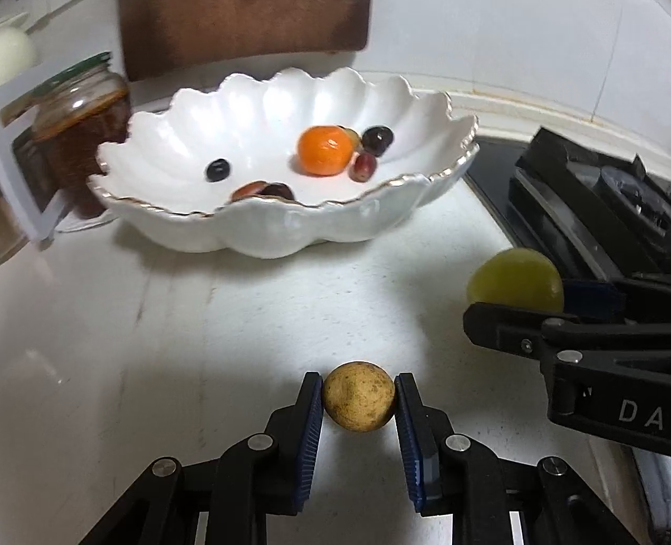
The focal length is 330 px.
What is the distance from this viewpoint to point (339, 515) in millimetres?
103

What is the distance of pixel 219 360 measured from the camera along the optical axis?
153 mm

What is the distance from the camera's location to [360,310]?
0.571ft

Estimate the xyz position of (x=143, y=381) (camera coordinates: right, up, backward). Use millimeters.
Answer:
(-103, -55, -143)

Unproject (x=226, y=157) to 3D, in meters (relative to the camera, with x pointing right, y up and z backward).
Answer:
(-0.104, 0.110, -0.283)

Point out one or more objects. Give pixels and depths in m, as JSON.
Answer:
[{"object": "white speckled bench", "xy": [203, 342], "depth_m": 0.160}, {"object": "small round yellow-brown fruit", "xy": [358, 396], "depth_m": 0.102}]

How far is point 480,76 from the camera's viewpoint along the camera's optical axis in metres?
0.34

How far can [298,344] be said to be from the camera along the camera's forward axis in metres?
0.16

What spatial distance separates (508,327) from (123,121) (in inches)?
12.57

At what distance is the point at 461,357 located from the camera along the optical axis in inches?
6.03

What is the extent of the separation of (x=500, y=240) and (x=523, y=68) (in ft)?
1.05

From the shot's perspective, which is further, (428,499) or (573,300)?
(573,300)

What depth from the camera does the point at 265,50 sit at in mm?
277

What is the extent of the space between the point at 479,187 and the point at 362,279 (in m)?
0.15

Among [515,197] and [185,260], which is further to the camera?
[515,197]

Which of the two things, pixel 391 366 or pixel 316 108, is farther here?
pixel 316 108

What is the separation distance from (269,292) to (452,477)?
0.14m

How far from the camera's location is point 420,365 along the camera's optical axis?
0.494 feet
